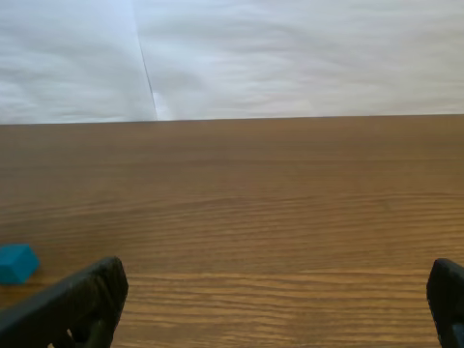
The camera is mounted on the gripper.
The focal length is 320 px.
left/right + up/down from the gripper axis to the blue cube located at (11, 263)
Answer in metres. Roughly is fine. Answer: left by 0.25 m, down by 0.14 m
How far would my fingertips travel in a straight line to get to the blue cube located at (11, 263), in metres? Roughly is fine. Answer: 0.32 m
